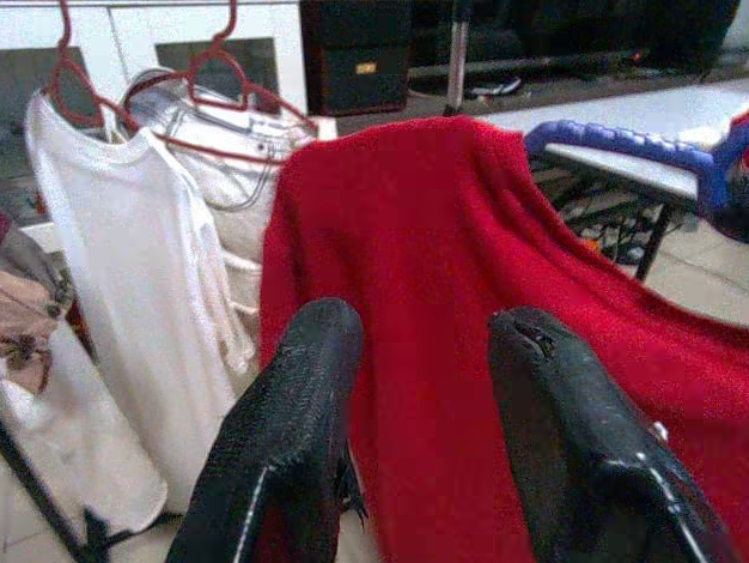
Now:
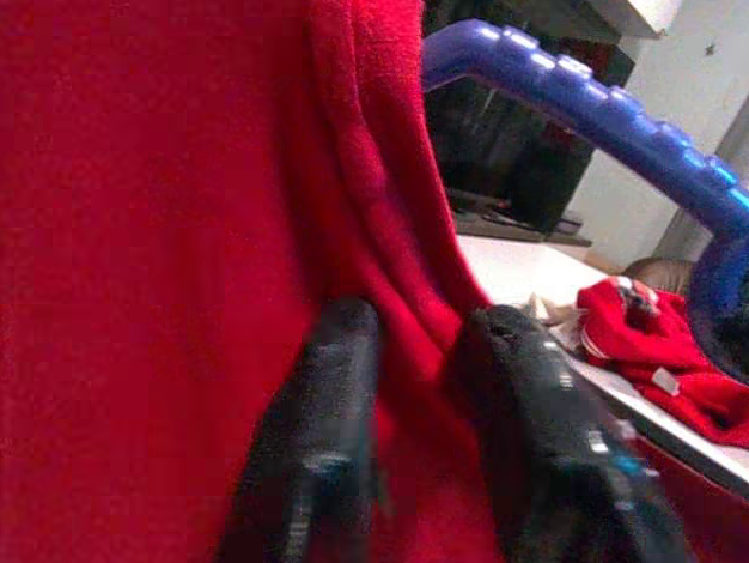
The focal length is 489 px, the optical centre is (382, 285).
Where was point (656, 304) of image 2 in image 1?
out of view
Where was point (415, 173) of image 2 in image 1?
moved
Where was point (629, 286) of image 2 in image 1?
out of view
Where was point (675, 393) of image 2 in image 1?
out of view
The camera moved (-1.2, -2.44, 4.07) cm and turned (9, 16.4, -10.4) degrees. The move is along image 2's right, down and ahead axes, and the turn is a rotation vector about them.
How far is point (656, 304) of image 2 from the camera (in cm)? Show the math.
Same point in image 1: out of view, so can't triangulate
Depth by eye ≈ 56.7 cm
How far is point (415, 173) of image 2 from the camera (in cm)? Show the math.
Same point in image 1: it moved, so can't triangulate
Depth by eye ≈ 8.4 cm
